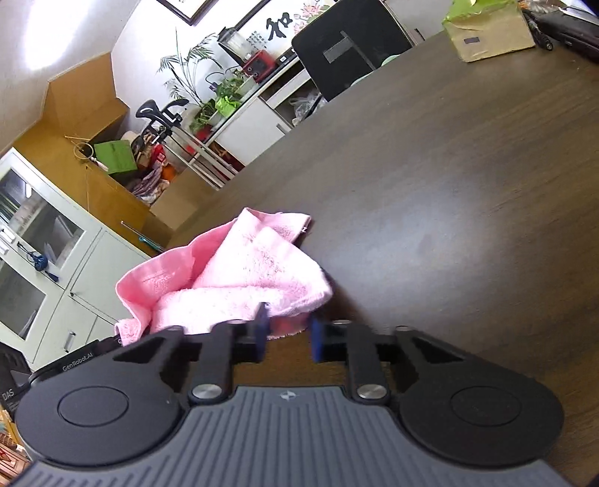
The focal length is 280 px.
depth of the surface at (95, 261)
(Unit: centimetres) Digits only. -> 113.7
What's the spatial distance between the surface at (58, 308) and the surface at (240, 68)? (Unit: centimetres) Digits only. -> 186.7
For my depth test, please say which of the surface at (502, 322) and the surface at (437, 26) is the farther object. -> surface at (437, 26)
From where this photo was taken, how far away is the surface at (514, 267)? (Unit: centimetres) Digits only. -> 9.5
